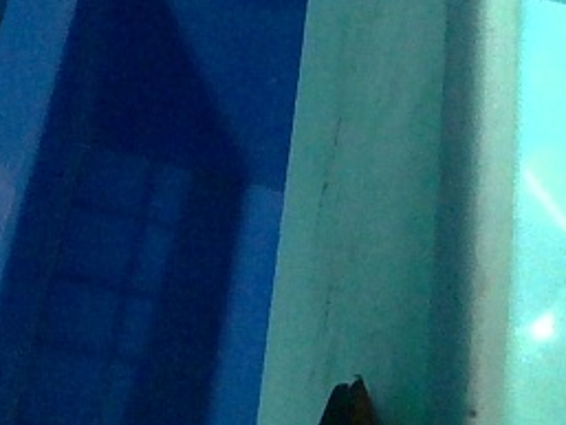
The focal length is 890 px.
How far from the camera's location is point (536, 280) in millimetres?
177

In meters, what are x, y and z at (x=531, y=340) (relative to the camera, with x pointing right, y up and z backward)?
(0.049, -0.025, -0.174)

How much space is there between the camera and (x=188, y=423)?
0.39 m

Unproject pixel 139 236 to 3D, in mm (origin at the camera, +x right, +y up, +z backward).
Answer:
(-67, -11, -421)

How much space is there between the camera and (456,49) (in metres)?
0.07

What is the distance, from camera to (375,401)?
8.8 cm

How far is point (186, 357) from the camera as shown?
1.317 ft

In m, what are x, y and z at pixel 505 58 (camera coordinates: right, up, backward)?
(0.017, 0.012, -0.066)

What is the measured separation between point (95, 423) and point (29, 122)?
20.0 cm

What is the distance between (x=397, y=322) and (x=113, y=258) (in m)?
0.34

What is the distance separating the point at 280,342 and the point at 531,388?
53 mm

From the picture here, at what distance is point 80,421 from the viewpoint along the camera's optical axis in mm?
381

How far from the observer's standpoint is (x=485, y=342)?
67mm

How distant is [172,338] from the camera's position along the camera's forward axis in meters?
0.40

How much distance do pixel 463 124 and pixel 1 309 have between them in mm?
166

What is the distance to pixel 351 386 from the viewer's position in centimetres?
9.2
